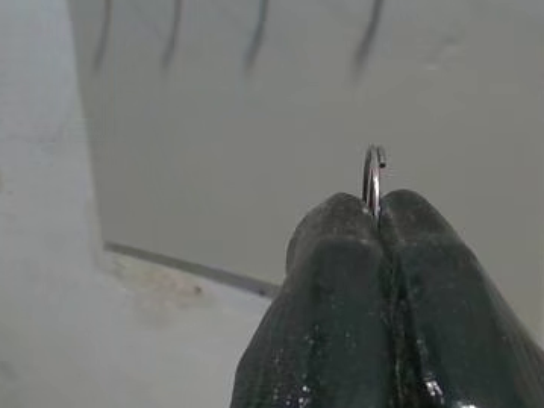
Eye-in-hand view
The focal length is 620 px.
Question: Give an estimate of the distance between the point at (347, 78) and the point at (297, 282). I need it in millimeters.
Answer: 209

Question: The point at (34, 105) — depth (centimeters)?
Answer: 45.2

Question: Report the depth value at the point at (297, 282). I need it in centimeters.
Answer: 7.1

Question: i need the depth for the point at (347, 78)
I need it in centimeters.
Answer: 26.8

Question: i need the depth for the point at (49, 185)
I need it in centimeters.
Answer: 46.7

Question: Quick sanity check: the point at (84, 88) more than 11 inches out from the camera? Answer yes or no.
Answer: yes

